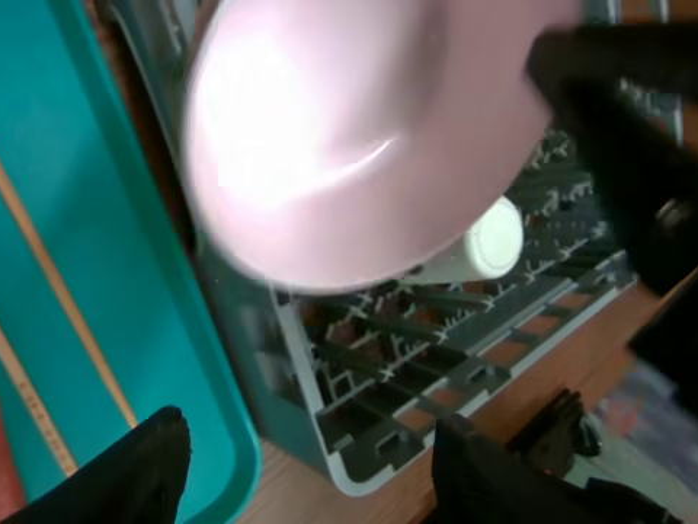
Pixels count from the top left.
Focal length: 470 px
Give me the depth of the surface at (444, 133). The depth is 7.1 in.
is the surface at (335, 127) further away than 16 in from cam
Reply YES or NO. NO.
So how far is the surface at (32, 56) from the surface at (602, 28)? Roughly 11.2 in.
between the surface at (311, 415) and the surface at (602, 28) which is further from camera The surface at (311, 415).
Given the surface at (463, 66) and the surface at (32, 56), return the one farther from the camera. The more distant is the surface at (32, 56).
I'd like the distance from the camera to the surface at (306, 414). Around 10.6 in.
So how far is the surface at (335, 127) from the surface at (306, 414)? It comes to 6.6 in.
